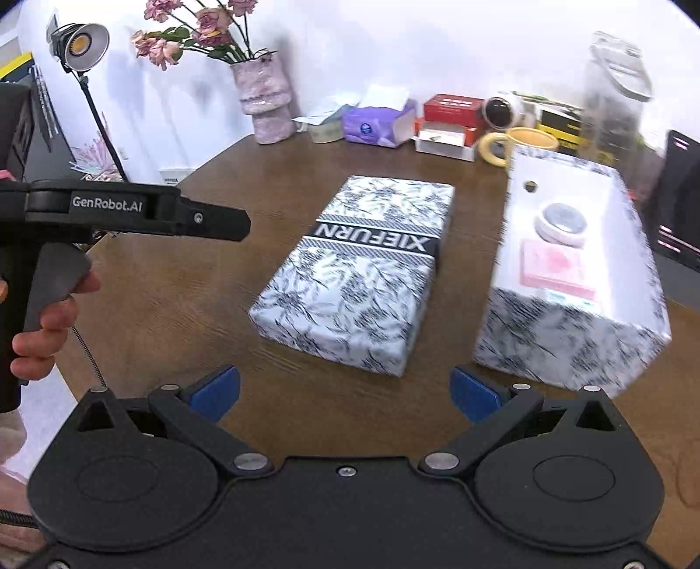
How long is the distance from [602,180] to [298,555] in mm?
492

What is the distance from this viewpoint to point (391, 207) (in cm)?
41.1

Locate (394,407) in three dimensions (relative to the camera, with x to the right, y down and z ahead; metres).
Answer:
(0.043, 0.105, 0.271)

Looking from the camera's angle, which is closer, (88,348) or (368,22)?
(88,348)

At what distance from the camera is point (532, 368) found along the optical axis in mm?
245

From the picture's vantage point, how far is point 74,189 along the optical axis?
100 millimetres

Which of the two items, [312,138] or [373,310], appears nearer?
[373,310]

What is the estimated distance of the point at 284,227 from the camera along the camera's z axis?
0.491 metres

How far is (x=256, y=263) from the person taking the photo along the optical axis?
442 mm

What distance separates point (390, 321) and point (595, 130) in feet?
1.547

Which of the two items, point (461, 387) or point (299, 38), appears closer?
point (461, 387)

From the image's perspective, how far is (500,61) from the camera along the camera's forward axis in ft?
1.548

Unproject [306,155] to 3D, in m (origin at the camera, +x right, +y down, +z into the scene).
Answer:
(-0.087, -0.296, 0.682)

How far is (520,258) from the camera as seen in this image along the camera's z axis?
346 mm

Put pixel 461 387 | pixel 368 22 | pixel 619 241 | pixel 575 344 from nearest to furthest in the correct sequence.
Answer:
pixel 461 387, pixel 575 344, pixel 619 241, pixel 368 22

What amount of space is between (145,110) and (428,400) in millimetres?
1544

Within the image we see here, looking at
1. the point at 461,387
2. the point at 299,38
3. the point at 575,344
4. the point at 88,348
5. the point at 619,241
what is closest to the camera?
the point at 461,387

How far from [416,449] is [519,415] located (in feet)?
0.652

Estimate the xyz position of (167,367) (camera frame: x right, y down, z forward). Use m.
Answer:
(-0.212, 0.094, 0.341)

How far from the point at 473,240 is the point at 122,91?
64.56 inches

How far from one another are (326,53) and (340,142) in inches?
9.32

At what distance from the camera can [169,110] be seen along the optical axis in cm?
102.1

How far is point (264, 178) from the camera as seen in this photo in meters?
0.633
